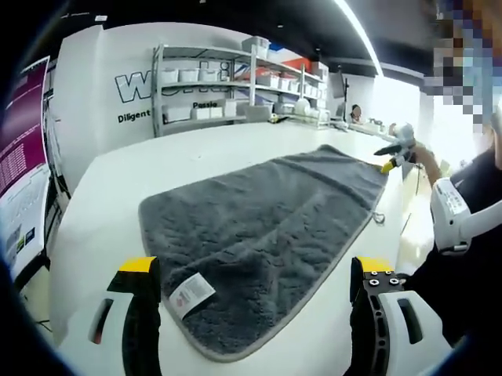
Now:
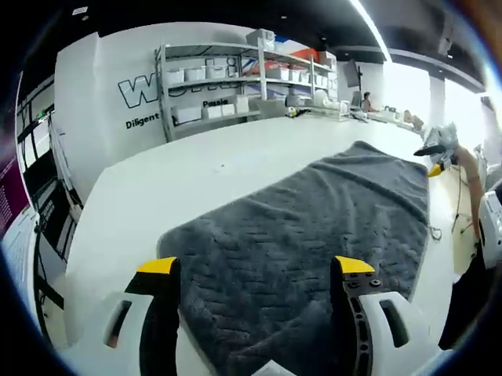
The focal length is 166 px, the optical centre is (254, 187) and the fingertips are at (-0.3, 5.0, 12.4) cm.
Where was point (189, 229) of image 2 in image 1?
[165, 195]
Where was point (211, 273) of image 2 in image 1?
[173, 219]
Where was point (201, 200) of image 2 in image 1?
[178, 178]
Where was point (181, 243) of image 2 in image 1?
[157, 202]
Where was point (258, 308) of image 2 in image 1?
[200, 241]
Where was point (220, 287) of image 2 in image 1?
[177, 228]
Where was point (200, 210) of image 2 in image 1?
[175, 184]
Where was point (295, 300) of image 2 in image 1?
[226, 239]
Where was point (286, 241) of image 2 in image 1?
[232, 205]
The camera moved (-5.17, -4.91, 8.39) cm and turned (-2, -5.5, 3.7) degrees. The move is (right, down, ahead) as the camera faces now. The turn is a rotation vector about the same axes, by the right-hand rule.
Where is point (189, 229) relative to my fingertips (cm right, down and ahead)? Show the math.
Same point in image 1: (165, 195)
Lens distortion: small
Corrected for the turn = (165, 195) rotated by (2, 5.5, -3.7) degrees = (185, 194)
Parallax in y = 194 - 229 = -35 px
Pixels from centre = 194 - 187 = 7 px
Depth = (focal length * move down - pixels from centre * move ahead) / parallax = (166 * (-4.91) - 7 * 8.39) / (-35) = (-815.06 - 58.73) / (-35) = -873.79 / (-35) = 25.0 cm
Right of the camera: about -10.5 cm
Down from the camera: about 7.0 cm
From the fingertips = (right, down, depth) - fingertips = (-10.5, 7.0, 25.0) - (-0.3, 5.0, 12.4) = (-10.2, 2.0, 12.6) cm
Between the fingers? no
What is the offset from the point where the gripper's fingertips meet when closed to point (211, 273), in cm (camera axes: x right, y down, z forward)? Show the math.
Same point in image 1: (173, 219)
Lens distortion: too large to triangulate
Depth by eye: about 17.2 cm
Right of the camera: about -5.0 cm
Down from the camera: about 10.2 cm
From the fingertips = (right, down, depth) - fingertips = (-5.0, 10.2, 17.2) - (-0.3, 5.0, 12.4) = (-4.7, 5.2, 4.8) cm
Between the fingers? no
